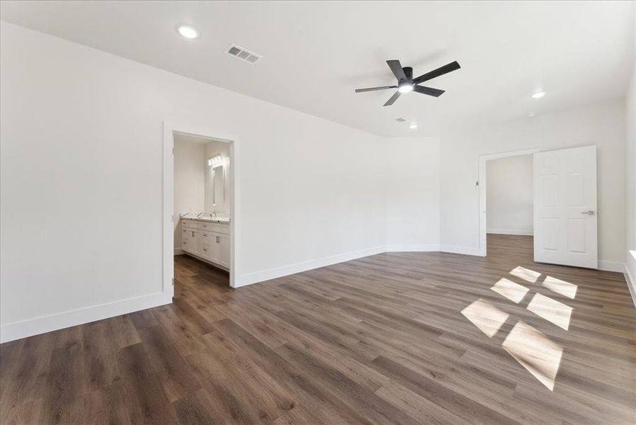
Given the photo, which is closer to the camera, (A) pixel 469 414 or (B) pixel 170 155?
(A) pixel 469 414

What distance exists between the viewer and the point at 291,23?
2.34m

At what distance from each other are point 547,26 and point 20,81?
492 cm

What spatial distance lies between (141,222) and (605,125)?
725 cm

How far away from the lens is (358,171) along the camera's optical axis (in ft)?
18.9

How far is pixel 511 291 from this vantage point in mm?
3396

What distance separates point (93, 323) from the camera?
2598 mm

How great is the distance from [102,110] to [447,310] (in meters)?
4.29

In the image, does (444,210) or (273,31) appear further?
(444,210)

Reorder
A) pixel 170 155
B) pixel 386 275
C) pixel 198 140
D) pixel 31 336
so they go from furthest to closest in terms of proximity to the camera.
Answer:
pixel 198 140 → pixel 386 275 → pixel 170 155 → pixel 31 336

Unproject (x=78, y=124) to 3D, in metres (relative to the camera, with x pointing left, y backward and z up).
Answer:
(2.43, -2.61, 0.90)

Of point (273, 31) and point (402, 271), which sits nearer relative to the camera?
point (273, 31)

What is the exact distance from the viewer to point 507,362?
6.15ft

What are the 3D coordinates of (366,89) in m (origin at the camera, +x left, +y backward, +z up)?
(-0.60, -3.18, 1.52)

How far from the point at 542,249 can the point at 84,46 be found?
754cm

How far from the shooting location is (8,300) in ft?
7.45

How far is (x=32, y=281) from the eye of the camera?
2.37m

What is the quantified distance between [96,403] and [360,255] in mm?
4788

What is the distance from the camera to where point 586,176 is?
4457mm

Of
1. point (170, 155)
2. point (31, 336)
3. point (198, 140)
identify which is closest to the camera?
point (31, 336)

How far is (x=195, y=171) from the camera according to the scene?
21.2ft

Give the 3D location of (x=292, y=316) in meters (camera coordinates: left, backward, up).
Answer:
(0.27, -2.72, -1.10)

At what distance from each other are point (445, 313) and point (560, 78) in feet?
11.6
